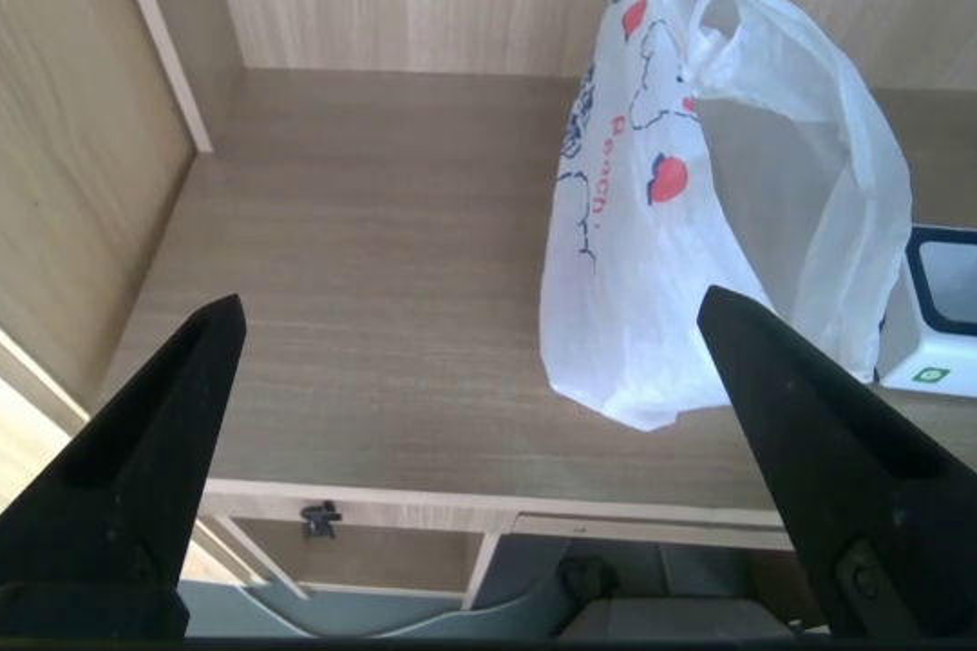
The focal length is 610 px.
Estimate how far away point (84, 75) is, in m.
0.426
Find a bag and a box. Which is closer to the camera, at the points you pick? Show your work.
Bag: at (733, 178), depth ≈ 47.8 cm
Box: at (934, 358), depth ≈ 40.9 cm
Compare the depths: 40.9 < 47.8
Closer to the camera: box
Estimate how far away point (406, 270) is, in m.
0.502
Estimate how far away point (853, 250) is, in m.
0.368
